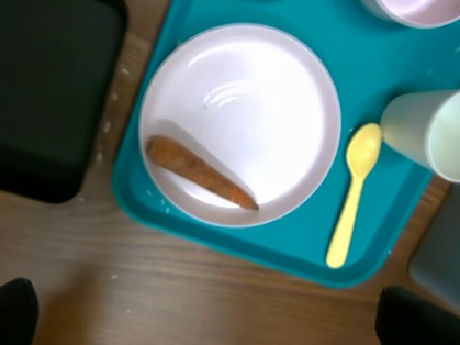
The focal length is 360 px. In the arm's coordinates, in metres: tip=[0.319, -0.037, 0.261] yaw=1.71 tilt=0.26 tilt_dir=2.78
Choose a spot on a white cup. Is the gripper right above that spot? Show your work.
White cup: at (450, 128)
Where the gripper would land: (175, 150)
Error right in the picture ~ 0.230 m
Error up in the picture ~ 0.024 m
Picture right, in the arm's axes = (cos(yaw), sin(yaw)) = (cos(1.71), sin(1.71)) = (-0.139, 0.990)
Picture up, in the arm's axes = (-sin(yaw), cos(yaw)) = (-0.990, -0.139)
Move = error right * picture right + error up * picture up = 0.230 * (-0.139, 0.990) + 0.024 * (-0.990, -0.139) = (-0.056, 0.224) m
New position = tip + move = (0.319, -0.037) + (-0.056, 0.224) = (0.263, 0.187) m
Distance to move = sqrt((-0.056)**2 + 0.224**2) = 0.231 m
Lined up (within 0.02 m)? 0.231 >= 0.02, so no
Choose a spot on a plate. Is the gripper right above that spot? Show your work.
Plate: at (243, 100)
Where the gripper would land: (175, 150)
Error right in the picture ~ 0.065 m
Error up in the picture ~ 0.043 m
Picture right, in the arm's axes = (cos(yaw), sin(yaw)) = (cos(1.71), sin(1.71)) = (-0.139, 0.990)
Picture up, in the arm's axes = (-sin(yaw), cos(yaw)) = (-0.990, -0.139)
Move = error right * picture right + error up * picture up = 0.065 * (-0.139, 0.990) + 0.043 * (-0.990, -0.139) = (-0.052, 0.058) m
New position = tip + move = (0.319, -0.037) + (-0.052, 0.058) = (0.267, 0.021) m
Distance to move = sqrt((-0.052)**2 + 0.058**2) = 0.078 m
Lined up (within 0.02 m)? 0.078 >= 0.02, so no
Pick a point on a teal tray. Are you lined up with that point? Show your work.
Teal tray: at (386, 59)
Where the gripper would land: (175, 150)
Error right in the picture ~ 0.207 m
Error up in the picture ~ 0.084 m
Picture right, in the arm's axes = (cos(yaw), sin(yaw)) = (cos(1.71), sin(1.71)) = (-0.139, 0.990)
Picture up, in the arm's axes = (-sin(yaw), cos(yaw)) = (-0.990, -0.139)
Move = error right * picture right + error up * picture up = 0.207 * (-0.139, 0.990) + 0.084 * (-0.990, -0.139) = (-0.112, 0.193) m
New position = tip + move = (0.319, -0.037) + (-0.112, 0.193) = (0.207, 0.156) m
Distance to move = sqrt((-0.112)**2 + 0.193**2) = 0.223 m
Lined up (within 0.02 m)? 0.223 >= 0.02, so no
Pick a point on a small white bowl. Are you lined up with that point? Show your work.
Small white bowl: at (421, 0)
Where the gripper would land: (175, 150)
Error right in the picture ~ 0.228 m
Error up in the picture ~ 0.137 m
Picture right, in the arm's axes = (cos(yaw), sin(yaw)) = (cos(1.71), sin(1.71)) = (-0.139, 0.990)
Picture up, in the arm's axes = (-sin(yaw), cos(yaw)) = (-0.990, -0.139)
Move = error right * picture right + error up * picture up = 0.228 * (-0.139, 0.990) + 0.137 * (-0.990, -0.139) = (-0.167, 0.207) m
New position = tip + move = (0.319, -0.037) + (-0.167, 0.207) = (0.152, 0.170) m
Distance to move = sqrt((-0.167)**2 + 0.207**2) = 0.266 m
Lined up (within 0.02 m)? 0.266 >= 0.02, so no
